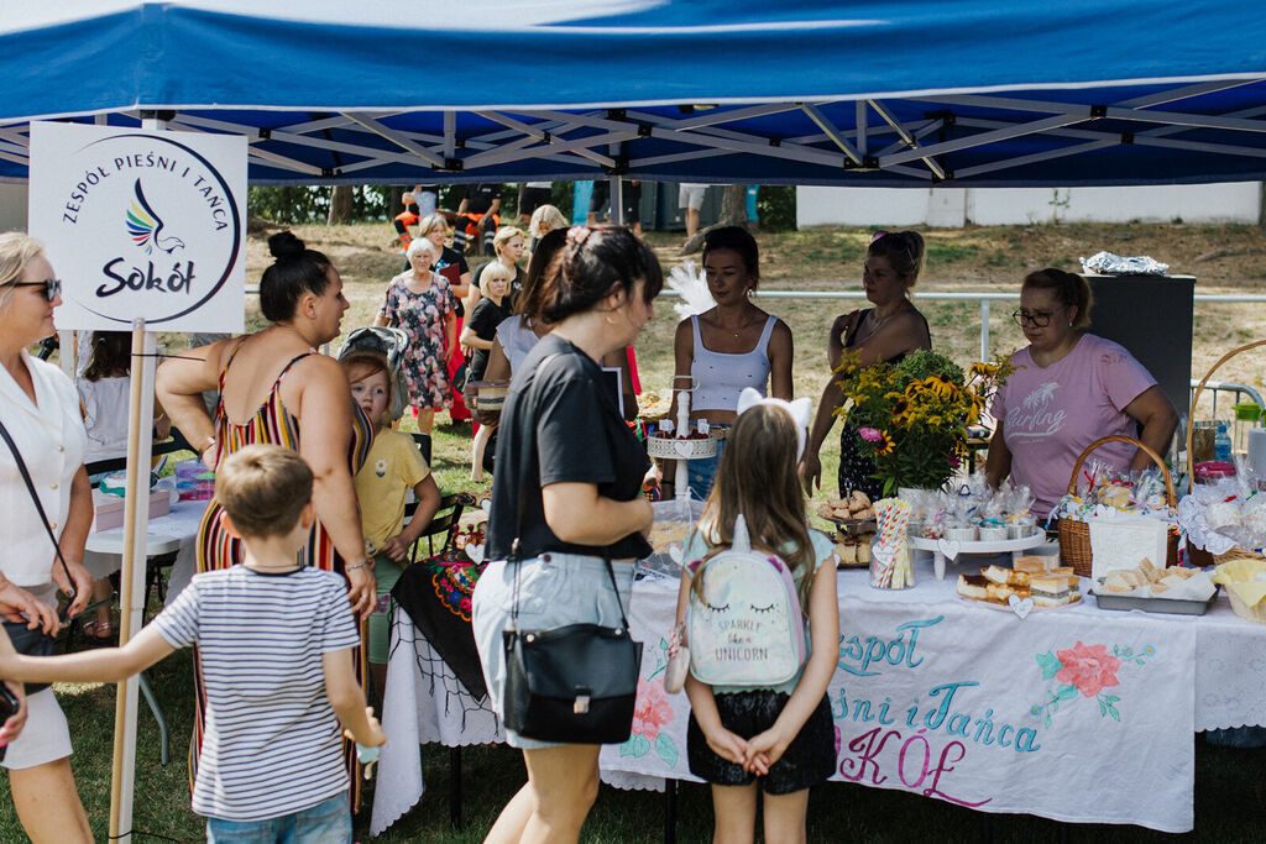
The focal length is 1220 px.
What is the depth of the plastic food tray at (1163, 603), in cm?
284.0
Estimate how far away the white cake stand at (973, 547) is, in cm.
305.3
